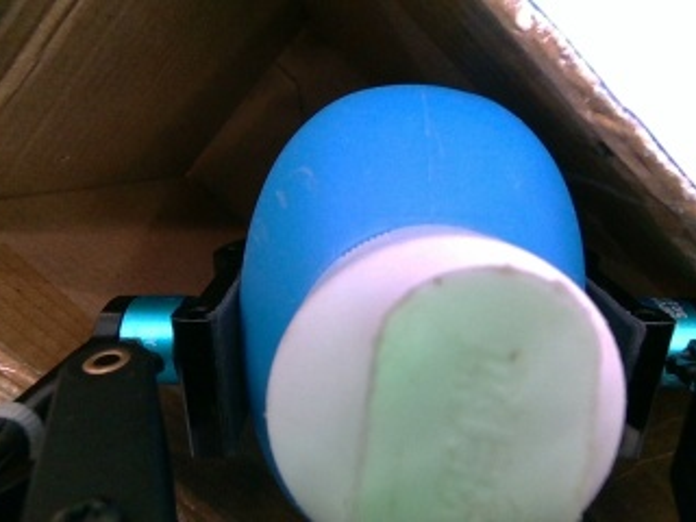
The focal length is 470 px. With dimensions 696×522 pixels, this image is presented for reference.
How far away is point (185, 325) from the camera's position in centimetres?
7.6

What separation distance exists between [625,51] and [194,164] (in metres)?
0.208

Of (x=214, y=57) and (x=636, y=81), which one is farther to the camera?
(x=636, y=81)

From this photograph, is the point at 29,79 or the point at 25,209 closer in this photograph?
the point at 29,79

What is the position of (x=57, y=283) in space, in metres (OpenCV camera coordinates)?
(-0.062, 0.005, 0.102)

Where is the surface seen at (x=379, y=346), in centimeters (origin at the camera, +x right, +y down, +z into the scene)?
(0.4, 1.0, 5.6)

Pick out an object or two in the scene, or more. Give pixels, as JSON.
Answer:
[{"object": "blue bottle", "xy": [409, 205]}]

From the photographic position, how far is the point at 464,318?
55 millimetres

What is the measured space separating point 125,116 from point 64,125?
2.5cm

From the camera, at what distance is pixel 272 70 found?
0.730 feet

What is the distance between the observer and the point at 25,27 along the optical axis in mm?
77

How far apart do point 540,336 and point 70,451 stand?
5.7 centimetres

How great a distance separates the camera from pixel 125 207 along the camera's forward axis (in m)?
0.153

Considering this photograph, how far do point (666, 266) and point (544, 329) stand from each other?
0.119 feet

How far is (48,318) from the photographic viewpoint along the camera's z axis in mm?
92

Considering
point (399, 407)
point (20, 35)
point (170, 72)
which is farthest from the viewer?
point (170, 72)

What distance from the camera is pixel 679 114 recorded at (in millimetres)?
214

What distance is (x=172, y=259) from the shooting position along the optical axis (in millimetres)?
151
